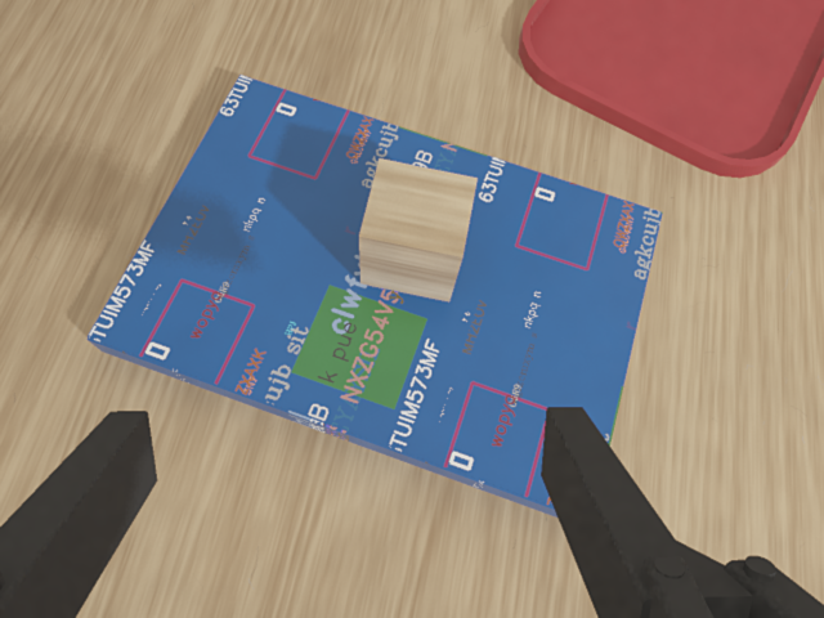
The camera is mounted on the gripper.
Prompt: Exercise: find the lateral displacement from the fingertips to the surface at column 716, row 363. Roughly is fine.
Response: right 7 inches

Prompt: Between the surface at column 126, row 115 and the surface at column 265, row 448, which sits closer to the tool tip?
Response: the surface at column 265, row 448

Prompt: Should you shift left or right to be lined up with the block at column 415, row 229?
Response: right

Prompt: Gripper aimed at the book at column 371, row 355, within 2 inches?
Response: yes

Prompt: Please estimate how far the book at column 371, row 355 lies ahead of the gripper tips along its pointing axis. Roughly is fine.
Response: 5 inches

